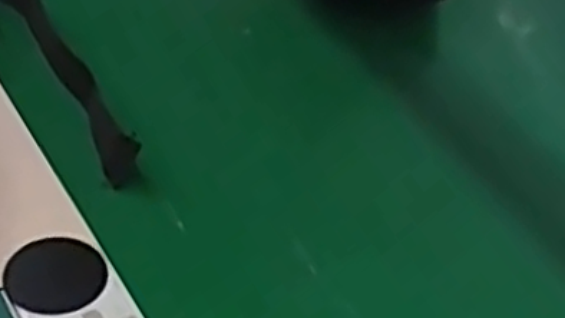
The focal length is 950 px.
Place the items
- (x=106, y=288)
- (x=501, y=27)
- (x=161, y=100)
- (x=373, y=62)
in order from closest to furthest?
1. (x=106, y=288)
2. (x=373, y=62)
3. (x=501, y=27)
4. (x=161, y=100)

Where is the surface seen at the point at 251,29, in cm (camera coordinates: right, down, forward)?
(-2.8, -12.2, 90.0)

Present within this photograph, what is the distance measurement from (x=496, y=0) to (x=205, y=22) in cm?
27.8

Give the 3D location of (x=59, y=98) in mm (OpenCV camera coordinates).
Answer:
(-126, -35, 558)

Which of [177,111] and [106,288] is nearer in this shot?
[106,288]

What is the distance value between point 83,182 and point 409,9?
0.22m

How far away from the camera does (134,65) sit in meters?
0.85

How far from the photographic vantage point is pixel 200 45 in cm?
88.6

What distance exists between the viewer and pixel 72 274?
15.11 inches

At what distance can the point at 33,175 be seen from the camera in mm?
514

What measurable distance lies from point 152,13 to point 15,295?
51.4 centimetres

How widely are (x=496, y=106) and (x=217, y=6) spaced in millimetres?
299

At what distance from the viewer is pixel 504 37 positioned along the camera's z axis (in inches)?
28.14

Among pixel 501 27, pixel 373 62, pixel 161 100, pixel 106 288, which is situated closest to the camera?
pixel 106 288

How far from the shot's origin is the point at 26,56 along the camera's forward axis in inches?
21.07

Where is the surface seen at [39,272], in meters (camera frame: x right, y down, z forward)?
(-0.095, 0.045, 0.383)

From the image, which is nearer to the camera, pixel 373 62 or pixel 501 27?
pixel 373 62

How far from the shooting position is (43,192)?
519mm

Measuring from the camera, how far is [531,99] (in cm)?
69.7

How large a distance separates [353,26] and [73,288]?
267 mm

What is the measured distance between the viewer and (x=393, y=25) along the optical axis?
0.57 metres

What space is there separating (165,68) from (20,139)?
378 mm

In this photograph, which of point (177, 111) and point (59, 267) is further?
point (177, 111)
